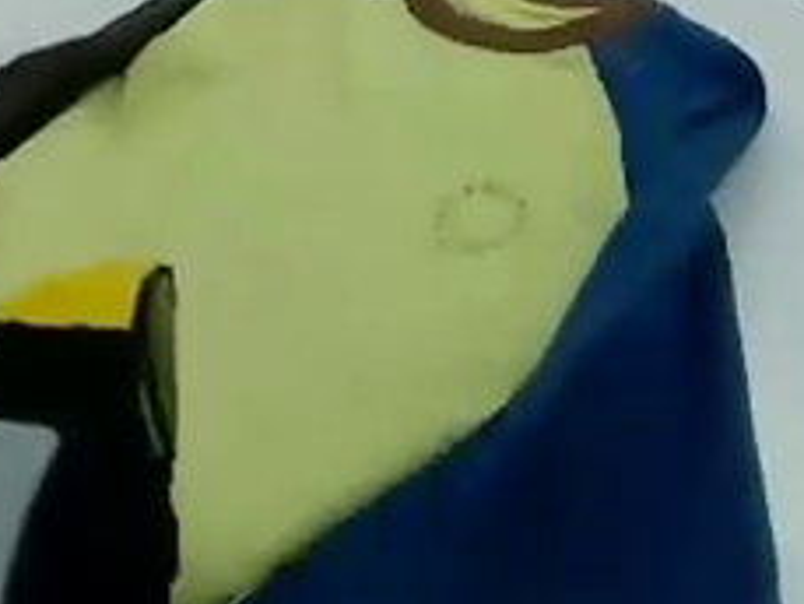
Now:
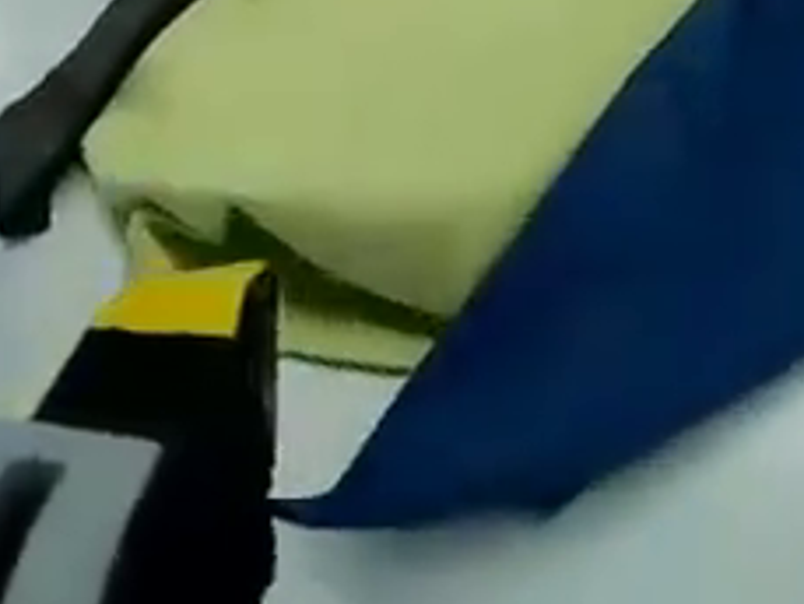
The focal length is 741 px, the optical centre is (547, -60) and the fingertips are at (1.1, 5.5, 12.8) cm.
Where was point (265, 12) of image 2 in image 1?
[119, 155]
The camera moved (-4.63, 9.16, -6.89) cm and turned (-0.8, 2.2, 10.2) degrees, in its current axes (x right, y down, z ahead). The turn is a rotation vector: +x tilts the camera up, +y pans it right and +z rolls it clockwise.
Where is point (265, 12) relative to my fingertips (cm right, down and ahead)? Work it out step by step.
Same point in image 1: (119, 155)
Lens distortion: too large to triangulate
Depth ≈ 33.6 cm
Right of the camera ≈ -13.6 cm
Down from the camera ≈ 3.4 cm
From the fingertips = (right, down, depth) - fingertips = (-13.6, 3.4, 33.6) - (1.1, 5.5, 12.8) = (-14.7, -2.1, 20.8) cm
If I closed now, would that point be between the fingertips? no
